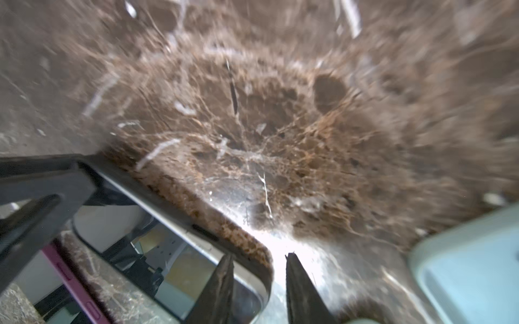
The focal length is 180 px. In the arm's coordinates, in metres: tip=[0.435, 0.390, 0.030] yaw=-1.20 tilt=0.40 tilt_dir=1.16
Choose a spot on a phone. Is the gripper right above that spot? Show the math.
Phone: pixel (145, 236)
Going straight down, the gripper lands at: (266, 242)
Offset right in the picture ≈ -0.092 m
Offset up in the picture ≈ -0.010 m (as if seen from straight overhead; perspective puts the point's pixel above the landing spot)
Picture right, in the arm's axes = (cos(yaw), sin(yaw)) = (cos(-1.20), sin(-1.20)) = (0.362, -0.932)
Picture up, in the arm's axes = (-sin(yaw), cos(yaw)) = (0.932, 0.362)
Move = offset right × picture right + offset up × picture up = -0.092 × (0.362, -0.932) + (-0.010) × (0.932, 0.362) = (-0.043, 0.082) m
New position = tip + move = (0.435, 0.390) + (-0.043, 0.082) = (0.392, 0.472) m
Length of the move = √((-0.043)² + 0.082²) = 0.093 m
Lined up (within 0.02 m)? 0.093 ≥ 0.02, so no
